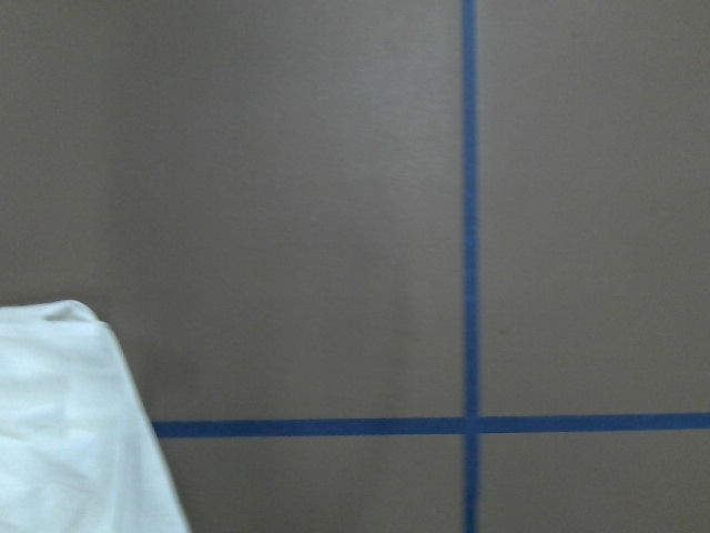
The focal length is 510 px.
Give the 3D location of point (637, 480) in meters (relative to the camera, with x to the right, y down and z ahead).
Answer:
(0.174, 0.133, 0.317)

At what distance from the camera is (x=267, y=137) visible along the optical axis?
0.338 meters

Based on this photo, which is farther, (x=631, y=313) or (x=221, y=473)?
(x=631, y=313)

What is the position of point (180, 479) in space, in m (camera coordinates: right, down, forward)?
(-0.103, 0.126, 0.301)

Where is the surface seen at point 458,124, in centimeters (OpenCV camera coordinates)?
(6.9, -9.5, 34.8)

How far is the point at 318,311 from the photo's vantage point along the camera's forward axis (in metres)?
0.322

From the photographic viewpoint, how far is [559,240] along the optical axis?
338 mm

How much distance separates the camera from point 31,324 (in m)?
0.309

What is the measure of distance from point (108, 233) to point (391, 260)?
0.587 feet

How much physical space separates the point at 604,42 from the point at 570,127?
0.071 m

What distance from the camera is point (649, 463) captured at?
1.047 feet

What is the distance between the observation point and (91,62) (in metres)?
0.339

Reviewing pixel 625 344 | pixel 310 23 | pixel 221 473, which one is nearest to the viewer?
pixel 221 473

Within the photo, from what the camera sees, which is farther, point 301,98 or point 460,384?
point 301,98

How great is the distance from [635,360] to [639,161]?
5.29 inches

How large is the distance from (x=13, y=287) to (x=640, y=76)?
438mm

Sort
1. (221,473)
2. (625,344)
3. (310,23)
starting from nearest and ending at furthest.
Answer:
1. (221,473)
2. (625,344)
3. (310,23)

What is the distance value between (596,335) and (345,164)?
0.196 metres

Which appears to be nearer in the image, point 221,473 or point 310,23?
point 221,473

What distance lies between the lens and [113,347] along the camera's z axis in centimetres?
31.1

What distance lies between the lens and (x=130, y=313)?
0.315 meters

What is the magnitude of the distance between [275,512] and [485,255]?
0.665ft

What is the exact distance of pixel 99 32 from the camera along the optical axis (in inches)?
13.50
